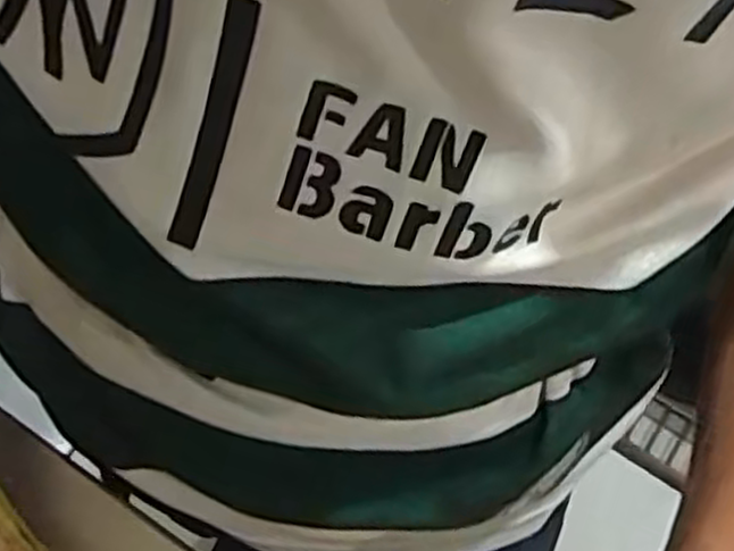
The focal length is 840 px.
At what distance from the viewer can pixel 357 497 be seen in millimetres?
388

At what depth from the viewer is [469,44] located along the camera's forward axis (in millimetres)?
196

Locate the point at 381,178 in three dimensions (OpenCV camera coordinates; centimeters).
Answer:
(0.3, -2.5, 22.8)

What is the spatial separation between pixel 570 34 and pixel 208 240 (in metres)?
0.110

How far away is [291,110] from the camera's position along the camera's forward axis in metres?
0.221

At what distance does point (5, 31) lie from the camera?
0.778ft

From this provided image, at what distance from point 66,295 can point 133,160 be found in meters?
0.105

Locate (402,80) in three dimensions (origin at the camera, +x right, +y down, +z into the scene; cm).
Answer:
(0.8, -4.7, 21.1)

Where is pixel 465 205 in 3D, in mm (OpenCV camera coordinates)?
(26, -18, 228)

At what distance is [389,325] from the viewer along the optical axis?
27.2 cm

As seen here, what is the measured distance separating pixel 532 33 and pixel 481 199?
0.156ft

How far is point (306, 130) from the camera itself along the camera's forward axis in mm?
224

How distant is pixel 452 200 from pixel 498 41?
0.047 metres

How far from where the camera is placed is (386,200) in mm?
231

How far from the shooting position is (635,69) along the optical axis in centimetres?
21.1

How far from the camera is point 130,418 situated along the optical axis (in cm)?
56.9
